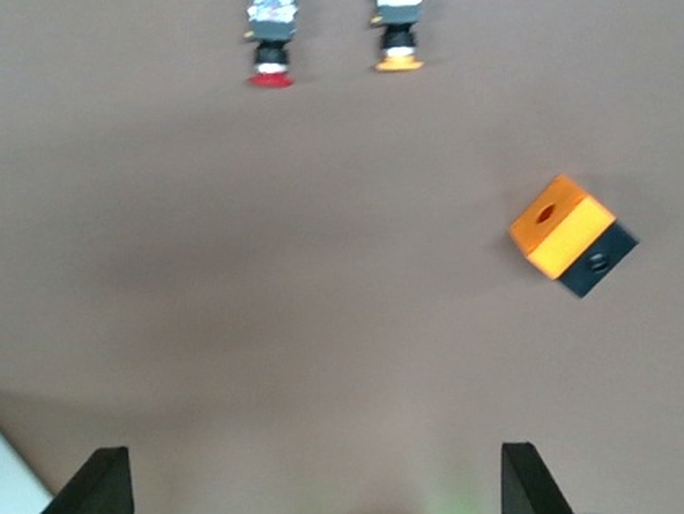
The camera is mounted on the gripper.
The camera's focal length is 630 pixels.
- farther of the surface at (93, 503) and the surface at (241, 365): The surface at (241, 365)
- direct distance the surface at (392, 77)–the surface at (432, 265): 185 mm
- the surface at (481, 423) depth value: 683 mm
